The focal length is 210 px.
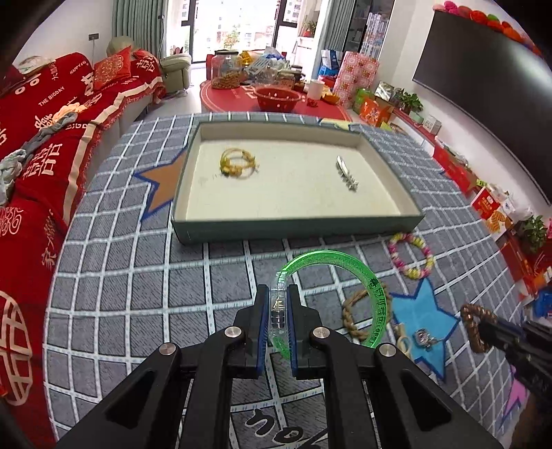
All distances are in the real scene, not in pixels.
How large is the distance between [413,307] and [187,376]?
8.69 inches

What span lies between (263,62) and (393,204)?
3.810 feet

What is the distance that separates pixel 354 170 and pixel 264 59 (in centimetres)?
112.1

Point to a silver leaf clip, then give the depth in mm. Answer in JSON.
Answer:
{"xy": [346, 172], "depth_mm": 291}

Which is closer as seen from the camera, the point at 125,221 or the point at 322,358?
the point at 322,358

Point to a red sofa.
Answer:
[53,140]

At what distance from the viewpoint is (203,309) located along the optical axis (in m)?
0.162

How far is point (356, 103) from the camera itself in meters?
2.100

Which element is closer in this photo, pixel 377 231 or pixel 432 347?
pixel 432 347

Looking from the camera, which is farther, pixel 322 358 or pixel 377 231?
pixel 377 231

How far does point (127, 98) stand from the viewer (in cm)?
90.8

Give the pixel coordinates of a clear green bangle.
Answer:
[344, 263]

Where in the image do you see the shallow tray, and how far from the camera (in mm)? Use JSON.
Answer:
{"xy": [297, 227], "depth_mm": 200}

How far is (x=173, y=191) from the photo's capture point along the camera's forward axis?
23.6 cm

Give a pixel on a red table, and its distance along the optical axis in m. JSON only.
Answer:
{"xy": [236, 101], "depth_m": 0.761}

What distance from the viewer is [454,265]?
232 mm

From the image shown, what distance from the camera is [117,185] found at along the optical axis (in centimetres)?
23.2

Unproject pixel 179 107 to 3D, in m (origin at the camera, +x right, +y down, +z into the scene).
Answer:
(-0.984, -1.280, 1.679)

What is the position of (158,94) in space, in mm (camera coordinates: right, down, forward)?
(-1199, -1415, 1518)

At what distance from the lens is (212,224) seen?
0.177m

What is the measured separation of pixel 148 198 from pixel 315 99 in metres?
1.009

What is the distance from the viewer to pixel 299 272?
0.196 meters
